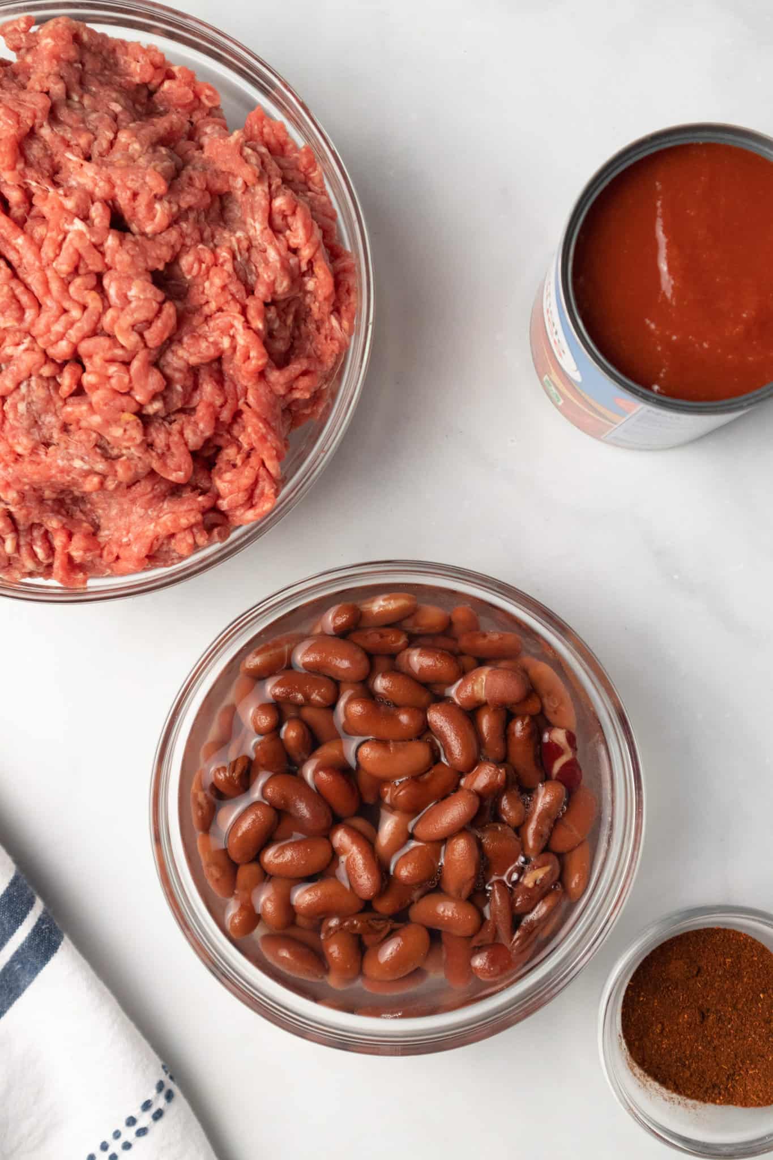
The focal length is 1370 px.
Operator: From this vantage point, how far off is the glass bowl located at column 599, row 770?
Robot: ~15.4in.
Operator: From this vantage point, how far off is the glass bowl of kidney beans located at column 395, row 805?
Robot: ~14.6in.
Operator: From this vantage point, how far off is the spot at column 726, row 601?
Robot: ~16.5in.
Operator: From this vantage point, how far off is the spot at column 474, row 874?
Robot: ~14.2in.
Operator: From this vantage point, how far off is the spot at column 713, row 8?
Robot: ~16.4in.
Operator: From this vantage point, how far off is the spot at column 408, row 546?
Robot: ~16.4in.
